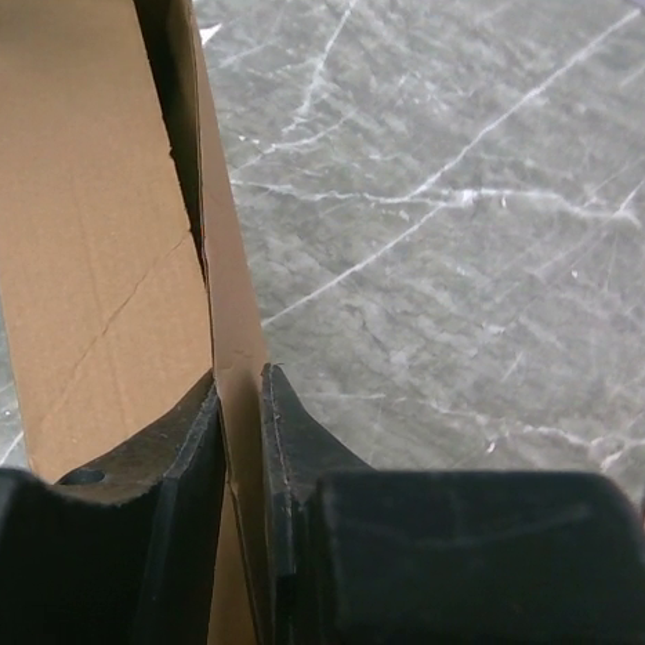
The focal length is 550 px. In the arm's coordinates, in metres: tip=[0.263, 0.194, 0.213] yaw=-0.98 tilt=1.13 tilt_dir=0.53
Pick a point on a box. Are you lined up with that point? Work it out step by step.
Box: pixel (129, 299)
Where the gripper would land if it went straight down: (243, 377)
Gap right in the picture ≈ -0.033 m
Gap up in the picture ≈ 0.024 m
Picture right, in the arm's axes = (cos(yaw), sin(yaw)) = (cos(-0.98), sin(-0.98)) = (0.557, -0.830)
Picture up, in the arm's axes = (-sin(yaw), cos(yaw)) = (0.830, 0.557)
Move = gap right · picture right + gap up · picture up = -0.033 · (0.557, -0.830) + 0.024 · (0.830, 0.557) = (0.002, 0.041) m
New position = tip + move = (0.263, 0.194) + (0.002, 0.041) = (0.265, 0.235) m
Length of the move = √(0.002² + 0.041²) = 0.041 m
Lined up (within 0.02 m)? 0.041 ≥ 0.02, so no
